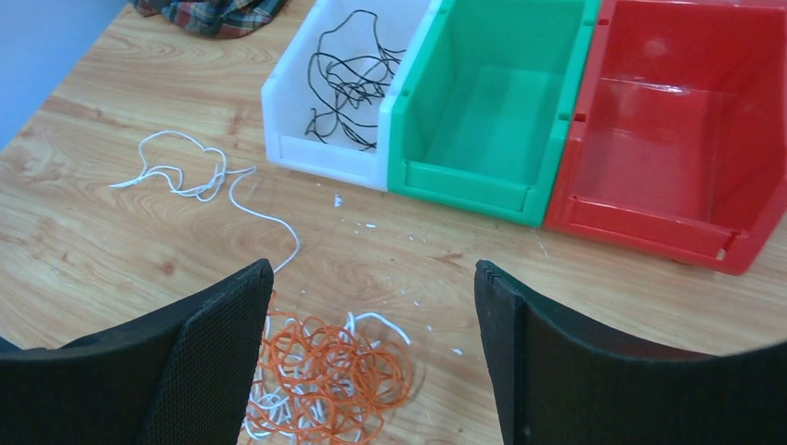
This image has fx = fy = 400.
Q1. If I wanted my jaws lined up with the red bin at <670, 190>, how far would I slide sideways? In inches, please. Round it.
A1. Right: 9 in

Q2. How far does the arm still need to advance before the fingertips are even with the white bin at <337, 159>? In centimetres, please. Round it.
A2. ~17 cm

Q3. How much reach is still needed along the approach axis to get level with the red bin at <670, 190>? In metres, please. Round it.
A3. ~0.13 m

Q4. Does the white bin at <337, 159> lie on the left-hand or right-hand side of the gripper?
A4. Left

